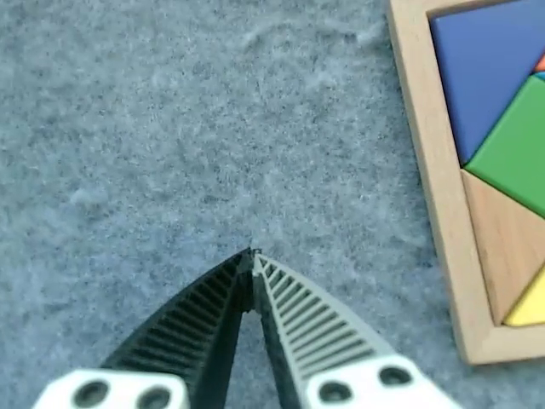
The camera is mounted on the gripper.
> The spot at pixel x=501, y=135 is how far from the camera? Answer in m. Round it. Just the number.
0.12
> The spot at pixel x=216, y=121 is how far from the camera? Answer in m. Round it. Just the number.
0.14
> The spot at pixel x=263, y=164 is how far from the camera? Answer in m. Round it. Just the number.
0.13
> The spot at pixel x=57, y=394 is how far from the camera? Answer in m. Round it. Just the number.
0.07
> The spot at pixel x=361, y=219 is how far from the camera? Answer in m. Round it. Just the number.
0.13
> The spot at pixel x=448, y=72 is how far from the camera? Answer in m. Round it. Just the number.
0.12
